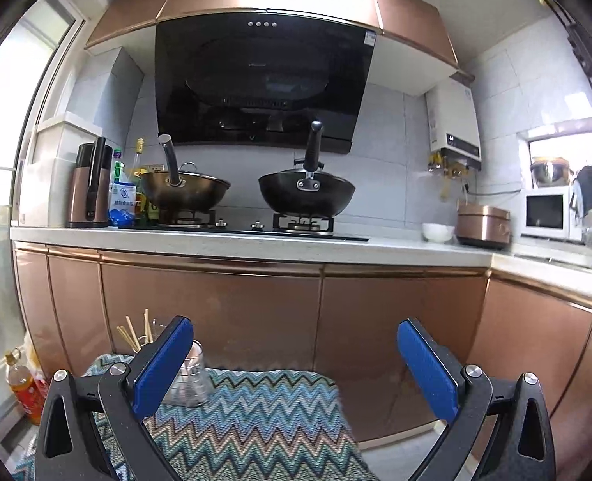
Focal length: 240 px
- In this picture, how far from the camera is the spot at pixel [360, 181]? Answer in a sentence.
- The distance between the lens and the spot at pixel [360, 181] is 1.110m.
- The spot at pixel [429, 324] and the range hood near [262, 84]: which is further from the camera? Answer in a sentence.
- Between the spot at pixel [429, 324] and the range hood near [262, 84], the greater distance from the camera belongs to the range hood near [262, 84].
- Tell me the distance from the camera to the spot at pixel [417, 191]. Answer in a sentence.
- The z-distance from the camera to the spot at pixel [417, 191] is 1.152m.
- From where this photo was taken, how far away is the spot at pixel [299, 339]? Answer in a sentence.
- Relative to the camera, the spot at pixel [299, 339] sits at a depth of 0.544m.
